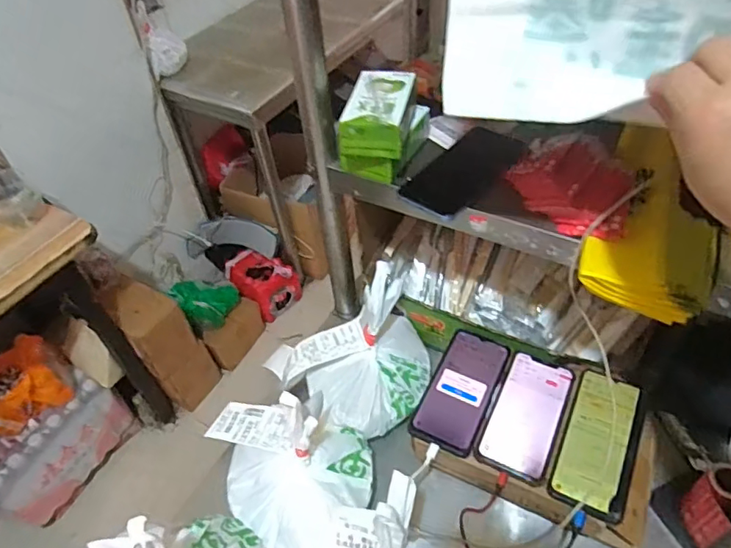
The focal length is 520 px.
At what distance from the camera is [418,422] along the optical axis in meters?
0.619

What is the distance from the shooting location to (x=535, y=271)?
74.8 centimetres

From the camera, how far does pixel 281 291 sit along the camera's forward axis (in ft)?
6.005

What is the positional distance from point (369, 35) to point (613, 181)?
3.795 ft

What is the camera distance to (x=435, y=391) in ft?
2.113

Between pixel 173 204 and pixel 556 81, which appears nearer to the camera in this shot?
pixel 556 81

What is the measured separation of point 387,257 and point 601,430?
0.373m

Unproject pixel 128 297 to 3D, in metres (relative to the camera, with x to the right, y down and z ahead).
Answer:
(-0.624, 0.063, 1.379)

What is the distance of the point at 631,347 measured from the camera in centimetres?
68.5

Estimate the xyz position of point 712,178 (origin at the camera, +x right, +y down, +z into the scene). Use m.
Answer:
(0.188, -0.052, 0.283)

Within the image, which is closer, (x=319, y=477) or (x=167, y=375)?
(x=319, y=477)

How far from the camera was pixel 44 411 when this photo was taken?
1.357 meters

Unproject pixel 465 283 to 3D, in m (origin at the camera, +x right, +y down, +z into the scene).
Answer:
(0.146, 0.014, 0.765)

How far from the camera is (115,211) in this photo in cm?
142.8

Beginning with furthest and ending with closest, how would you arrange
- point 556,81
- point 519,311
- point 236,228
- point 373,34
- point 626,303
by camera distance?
1. point 236,228
2. point 373,34
3. point 519,311
4. point 626,303
5. point 556,81

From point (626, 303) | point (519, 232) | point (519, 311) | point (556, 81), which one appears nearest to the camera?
point (556, 81)

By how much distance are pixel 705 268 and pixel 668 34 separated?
23.1 cm

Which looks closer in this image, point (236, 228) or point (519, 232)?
point (519, 232)

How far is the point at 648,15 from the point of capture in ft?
1.083

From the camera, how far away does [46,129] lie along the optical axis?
126.4 cm

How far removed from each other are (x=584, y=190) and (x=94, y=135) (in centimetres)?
126.3

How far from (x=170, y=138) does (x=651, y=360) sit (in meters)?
1.346

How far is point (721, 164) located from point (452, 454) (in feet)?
1.431
